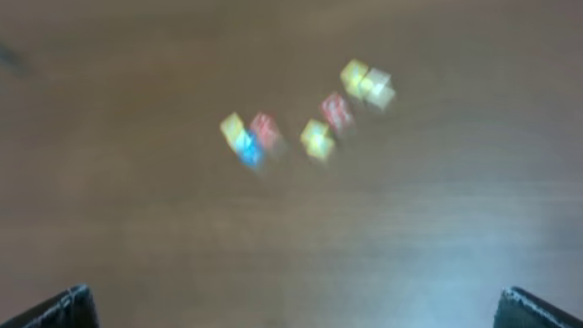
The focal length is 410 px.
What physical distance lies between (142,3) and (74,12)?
15.7 centimetres

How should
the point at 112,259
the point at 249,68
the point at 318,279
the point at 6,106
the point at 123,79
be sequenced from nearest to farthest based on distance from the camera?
the point at 318,279 → the point at 112,259 → the point at 249,68 → the point at 123,79 → the point at 6,106

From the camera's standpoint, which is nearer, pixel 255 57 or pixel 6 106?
pixel 255 57

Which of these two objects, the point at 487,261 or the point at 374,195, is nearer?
the point at 487,261

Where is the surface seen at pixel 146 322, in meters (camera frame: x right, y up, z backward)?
(-0.191, -0.209, -0.547)

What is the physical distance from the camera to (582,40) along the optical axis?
1.608 feet

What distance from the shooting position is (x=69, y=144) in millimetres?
765

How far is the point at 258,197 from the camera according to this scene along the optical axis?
56.6 cm

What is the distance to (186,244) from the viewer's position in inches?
22.71

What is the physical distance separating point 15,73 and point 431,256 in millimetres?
984

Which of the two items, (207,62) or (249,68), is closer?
(249,68)

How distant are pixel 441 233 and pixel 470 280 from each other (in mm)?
57

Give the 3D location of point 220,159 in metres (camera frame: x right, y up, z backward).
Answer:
(-0.106, 0.007, -0.617)

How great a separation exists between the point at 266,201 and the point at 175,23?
1.473 feet

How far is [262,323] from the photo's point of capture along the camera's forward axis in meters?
0.491

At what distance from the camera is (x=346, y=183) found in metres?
0.526

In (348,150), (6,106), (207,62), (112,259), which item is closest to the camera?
(348,150)

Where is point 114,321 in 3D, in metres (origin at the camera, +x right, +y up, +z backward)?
(-0.241, -0.214, -0.564)

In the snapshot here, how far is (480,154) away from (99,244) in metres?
0.553

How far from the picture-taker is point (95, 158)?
2.360 feet

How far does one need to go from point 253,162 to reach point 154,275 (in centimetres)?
20.8

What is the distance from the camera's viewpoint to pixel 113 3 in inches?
30.37

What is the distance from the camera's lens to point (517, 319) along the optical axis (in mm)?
86
